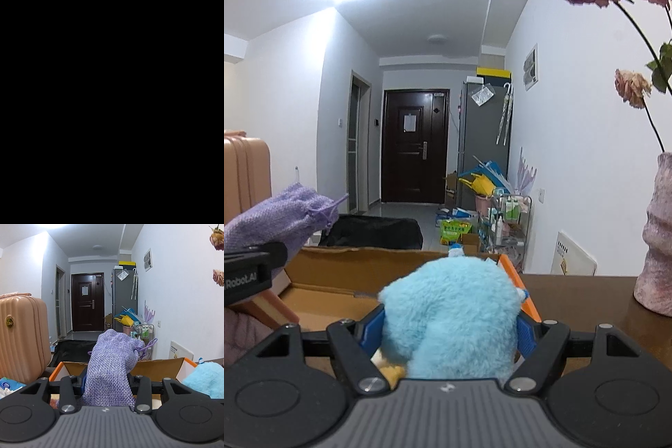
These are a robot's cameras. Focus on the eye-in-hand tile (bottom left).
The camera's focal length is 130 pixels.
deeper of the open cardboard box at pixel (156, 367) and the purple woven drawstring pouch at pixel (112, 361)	the open cardboard box
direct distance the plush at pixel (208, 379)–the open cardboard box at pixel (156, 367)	17.4 cm
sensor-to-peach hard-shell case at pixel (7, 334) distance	22.7 cm
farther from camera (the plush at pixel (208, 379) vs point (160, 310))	point (160, 310)
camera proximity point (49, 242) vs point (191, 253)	point (191, 253)
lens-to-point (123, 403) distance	9.3 cm
